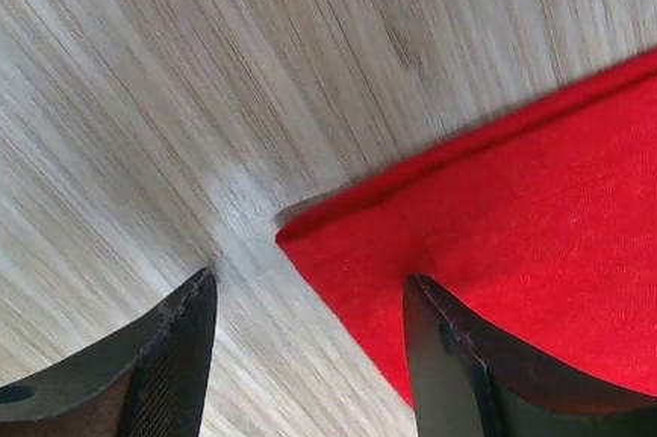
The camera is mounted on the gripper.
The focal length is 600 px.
<question>From where this photo was taken, how far away is the red cloth near [622, 223] (centimeters)? Round it.</question>
<answer>roughly 15 centimeters</answer>
<question>Is the red cloth near [622, 223] on the gripper's line, within 5 centimeters?</question>
<answer>no</answer>
